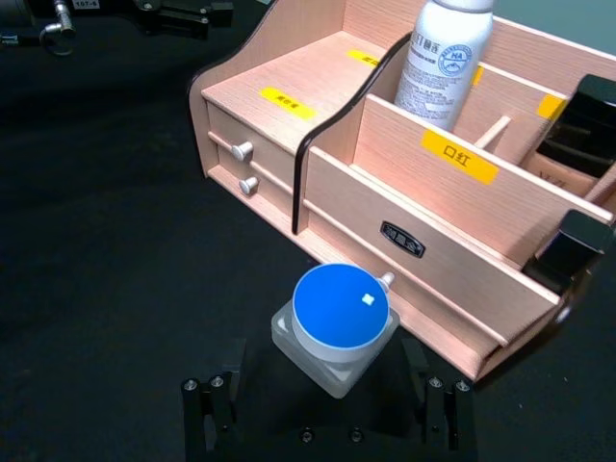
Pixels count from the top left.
Length of the straight line joining the jar near (337, 326) and point (151, 351)? Use mm.
Answer: ~126 millimetres.
I'm wondering how far point (322, 351) is from point (547, 21). Use mm.
Answer: ~400 millimetres.
Check whether point (284, 446) lies at a greater depth than the jar near (337, 326). (yes/no)
Answer: No.
What's the depth to point (151, 351)? Use mm.
Answer: ~242 millimetres.
What is the direct line distance between point (555, 139) and point (444, 117)? Use mm.
Answer: ~66 millimetres.
When you look at this photo, can you tell me which of the two, point (547, 21) or point (555, 139), is positioned farther away from the camera that took it?
Answer: Point (547, 21).
